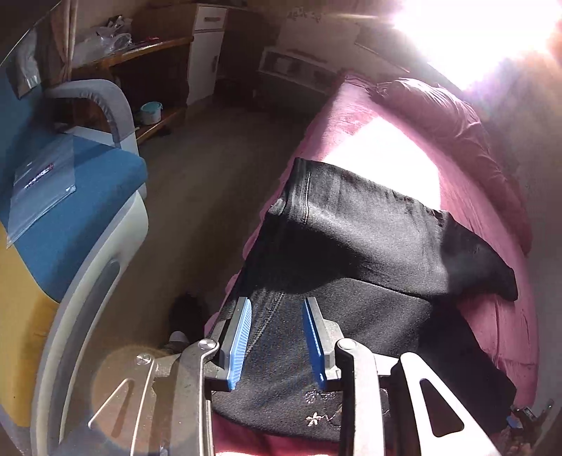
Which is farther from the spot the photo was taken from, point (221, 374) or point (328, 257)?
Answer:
Point (328, 257)
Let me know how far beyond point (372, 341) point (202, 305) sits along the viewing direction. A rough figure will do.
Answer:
About 44 centimetres
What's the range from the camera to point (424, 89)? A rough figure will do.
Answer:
About 70 centimetres
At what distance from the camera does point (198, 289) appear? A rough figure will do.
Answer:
About 68 centimetres
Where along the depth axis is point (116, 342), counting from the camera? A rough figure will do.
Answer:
About 52 centimetres
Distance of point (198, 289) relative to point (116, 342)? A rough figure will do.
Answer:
About 36 centimetres
